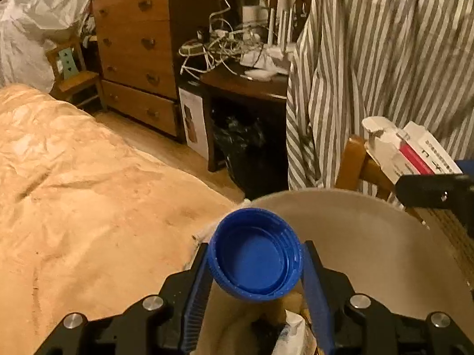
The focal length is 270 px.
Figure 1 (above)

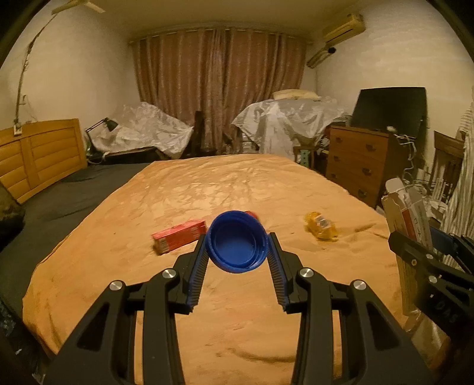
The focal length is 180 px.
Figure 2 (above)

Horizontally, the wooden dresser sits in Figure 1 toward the left.
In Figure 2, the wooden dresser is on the right.
